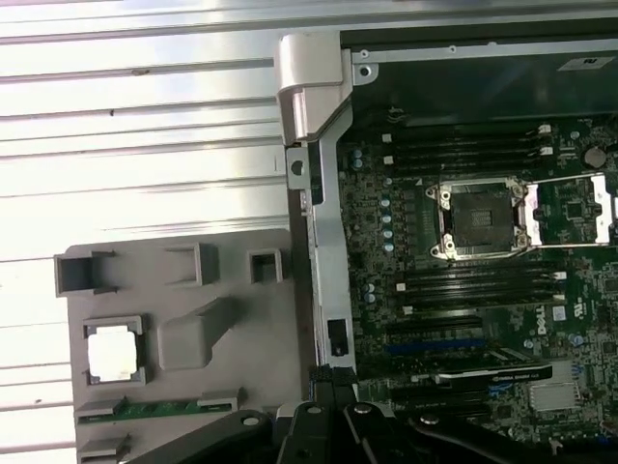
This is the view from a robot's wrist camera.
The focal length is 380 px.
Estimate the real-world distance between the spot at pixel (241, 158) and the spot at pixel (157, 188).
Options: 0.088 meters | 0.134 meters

0.088 meters

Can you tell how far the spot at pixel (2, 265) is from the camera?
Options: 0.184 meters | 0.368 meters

0.368 meters

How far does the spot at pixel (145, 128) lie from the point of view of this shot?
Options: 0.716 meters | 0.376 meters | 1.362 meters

0.376 meters

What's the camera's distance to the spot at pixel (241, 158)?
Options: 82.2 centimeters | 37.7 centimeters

37.7 centimeters

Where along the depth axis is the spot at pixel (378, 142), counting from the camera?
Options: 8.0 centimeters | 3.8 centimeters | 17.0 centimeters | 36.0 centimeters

36.0 centimeters

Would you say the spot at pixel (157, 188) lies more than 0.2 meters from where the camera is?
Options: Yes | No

Yes

